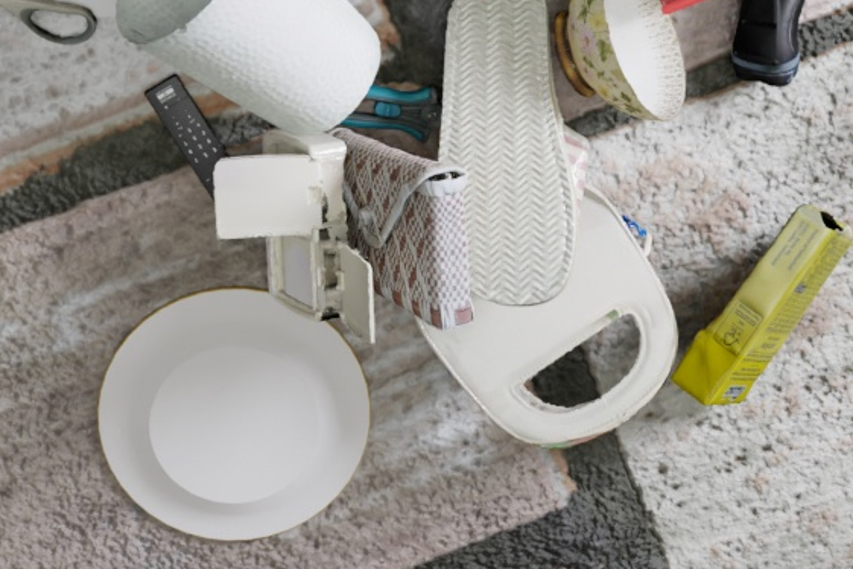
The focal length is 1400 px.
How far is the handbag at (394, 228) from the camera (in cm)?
106.5
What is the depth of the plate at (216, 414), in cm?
117.2
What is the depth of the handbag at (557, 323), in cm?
112.6
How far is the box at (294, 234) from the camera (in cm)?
104.5
